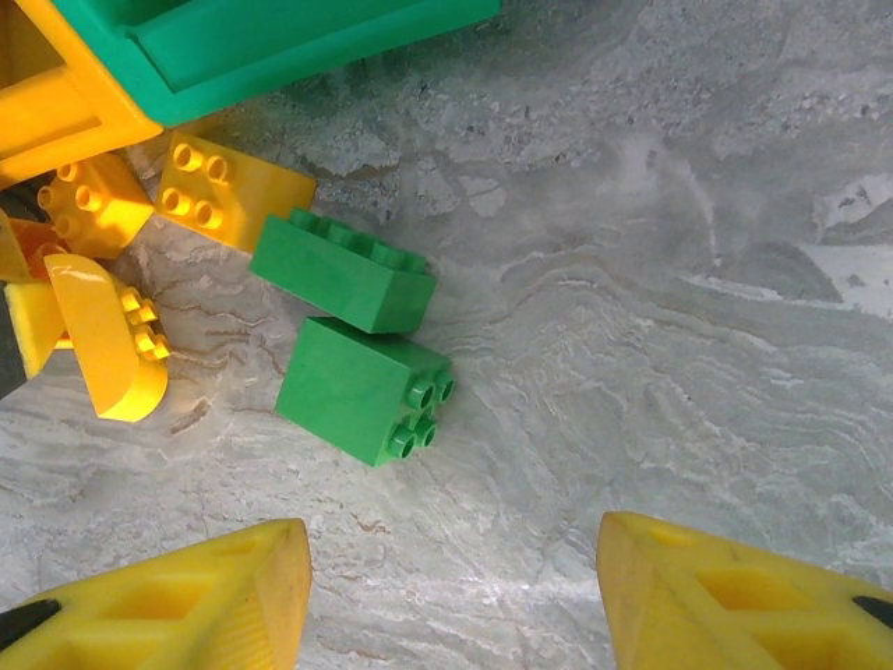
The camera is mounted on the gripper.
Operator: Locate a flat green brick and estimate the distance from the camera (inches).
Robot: (x=341, y=270), 6.2 inches
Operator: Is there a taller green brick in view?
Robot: Yes.
